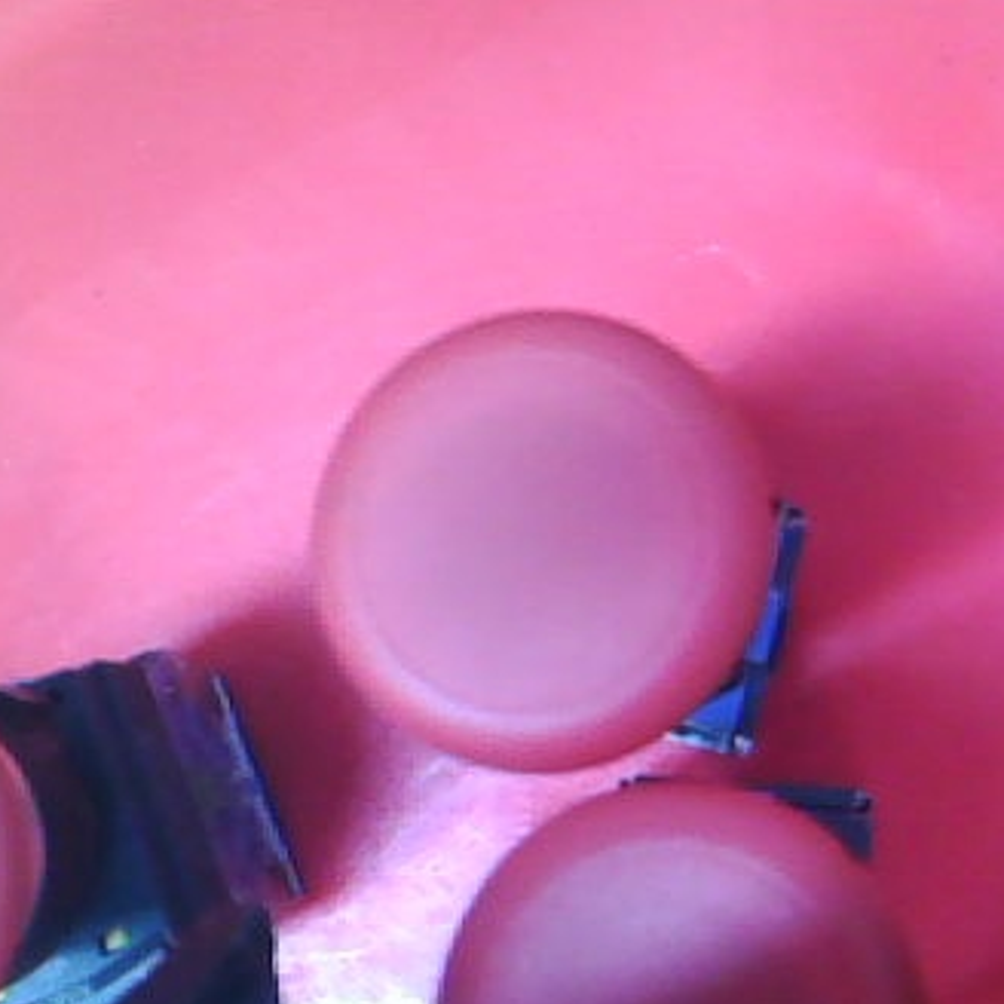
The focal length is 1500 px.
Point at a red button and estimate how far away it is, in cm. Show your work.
Location: (543, 506)
Opposite edges: (316, 540), (769, 540)
Span in pixels = 769 - 316 = 453 px
Physical span ≈ 3.7 cm
Depth = focal length × physical span / span in pixels = 1500 × 3.7 / 453 = 12.3 cm
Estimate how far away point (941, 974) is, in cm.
18.7
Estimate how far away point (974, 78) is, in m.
0.198
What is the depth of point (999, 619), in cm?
19.0
